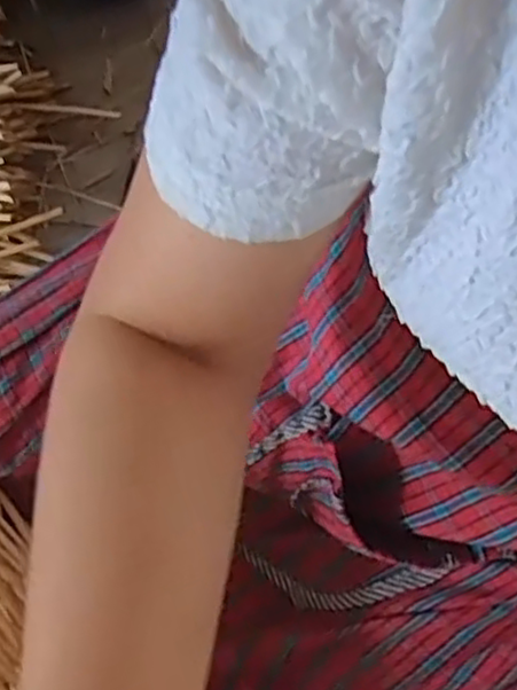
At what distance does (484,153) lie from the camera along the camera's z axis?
22.8 centimetres

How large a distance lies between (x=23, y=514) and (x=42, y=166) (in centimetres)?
50.2

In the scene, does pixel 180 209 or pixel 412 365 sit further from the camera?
pixel 412 365

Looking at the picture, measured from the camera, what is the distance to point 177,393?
0.295 metres

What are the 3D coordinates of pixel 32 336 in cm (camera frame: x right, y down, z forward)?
(-14.7, -0.6, 50.7)

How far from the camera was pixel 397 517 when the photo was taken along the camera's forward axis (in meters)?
0.476

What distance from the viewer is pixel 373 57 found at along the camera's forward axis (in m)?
0.212

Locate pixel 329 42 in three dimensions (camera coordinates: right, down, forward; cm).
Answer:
(1.9, -8.1, 20.5)

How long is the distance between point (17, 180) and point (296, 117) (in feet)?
2.423

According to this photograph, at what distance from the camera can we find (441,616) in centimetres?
48.6

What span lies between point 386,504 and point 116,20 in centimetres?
75.5

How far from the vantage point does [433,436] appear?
0.414 meters

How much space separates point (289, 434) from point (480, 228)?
247 millimetres

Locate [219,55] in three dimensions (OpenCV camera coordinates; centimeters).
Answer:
(-1.1, -8.2, 21.7)

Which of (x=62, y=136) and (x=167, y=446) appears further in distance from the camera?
(x=62, y=136)

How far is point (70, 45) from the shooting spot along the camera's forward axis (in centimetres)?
96.3

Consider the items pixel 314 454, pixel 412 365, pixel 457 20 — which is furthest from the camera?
pixel 314 454

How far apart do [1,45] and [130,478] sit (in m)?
0.759

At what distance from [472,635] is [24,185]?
2.209 ft

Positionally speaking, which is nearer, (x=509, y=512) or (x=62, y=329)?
(x=509, y=512)

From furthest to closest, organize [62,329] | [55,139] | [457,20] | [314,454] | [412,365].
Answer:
[55,139] > [62,329] > [314,454] > [412,365] > [457,20]

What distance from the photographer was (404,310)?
11.87 inches

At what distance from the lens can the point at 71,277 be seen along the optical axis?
1.724 ft
